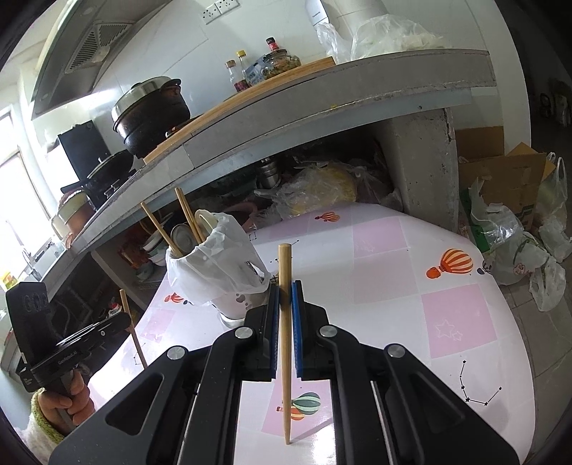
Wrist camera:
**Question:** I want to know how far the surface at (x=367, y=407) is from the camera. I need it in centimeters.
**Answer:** It's roughly 4.4 cm from the lens.

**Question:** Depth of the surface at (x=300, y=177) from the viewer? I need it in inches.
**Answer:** 20.9 in.

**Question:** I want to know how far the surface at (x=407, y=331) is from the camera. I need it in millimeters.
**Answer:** It's about 226 mm away.

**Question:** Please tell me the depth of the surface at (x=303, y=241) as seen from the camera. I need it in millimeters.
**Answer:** 467 mm or so.

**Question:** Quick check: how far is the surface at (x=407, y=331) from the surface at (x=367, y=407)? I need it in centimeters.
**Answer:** 23.7 cm or so.

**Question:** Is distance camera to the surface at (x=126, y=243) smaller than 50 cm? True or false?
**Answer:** false

